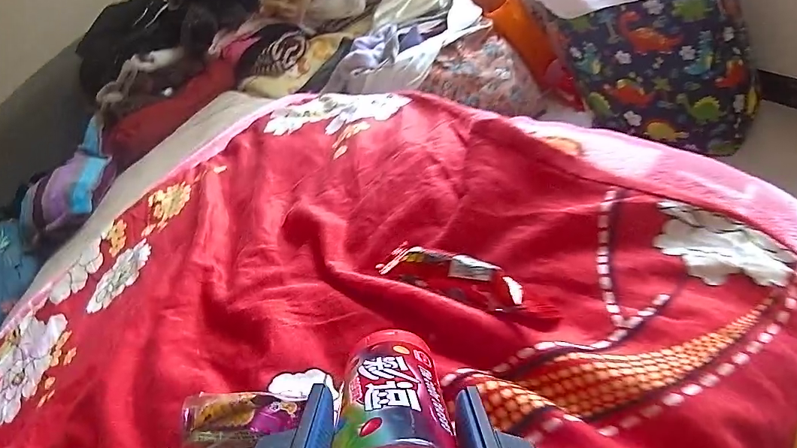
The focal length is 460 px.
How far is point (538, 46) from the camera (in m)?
1.37
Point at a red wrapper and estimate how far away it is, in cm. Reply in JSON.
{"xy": [459, 278], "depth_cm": 23.1}
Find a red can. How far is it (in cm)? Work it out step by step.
Location: (390, 431)
Edges: (335, 433), (454, 433)
Apparent size = 454 - 335 = 119 px
Real size ≈ 2.8 cm
Depth = focal length * real size / apparent size = 460 * 2.8 / 119 = 10.8 cm
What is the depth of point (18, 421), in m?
0.35
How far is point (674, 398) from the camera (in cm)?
14.8
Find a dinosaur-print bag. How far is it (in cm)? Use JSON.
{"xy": [661, 70], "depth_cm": 82.1}
